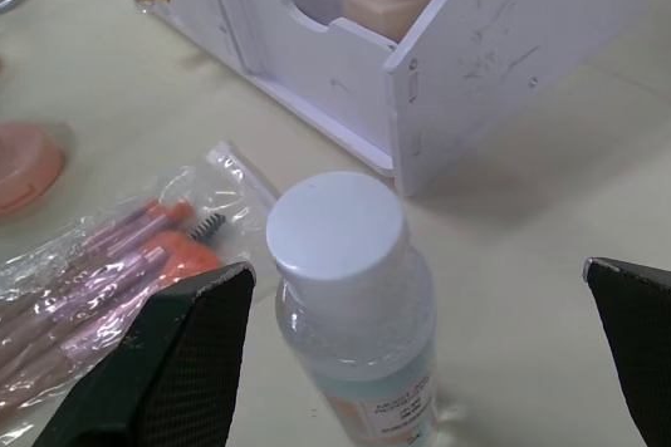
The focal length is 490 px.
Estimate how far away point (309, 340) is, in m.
0.09
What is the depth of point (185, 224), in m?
0.21
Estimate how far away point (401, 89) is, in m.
0.17
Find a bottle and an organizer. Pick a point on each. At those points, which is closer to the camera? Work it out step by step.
Bottle: pixel (356, 304), depth ≈ 8.0 cm
Organizer: pixel (525, 4), depth ≈ 18.7 cm
Comparison: 8.0 < 18.7
Closer: bottle
